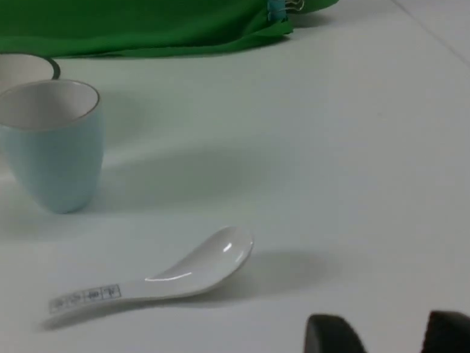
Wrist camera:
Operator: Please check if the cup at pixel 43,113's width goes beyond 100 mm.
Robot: no
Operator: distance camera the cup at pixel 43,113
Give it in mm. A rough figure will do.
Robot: approximately 390 mm
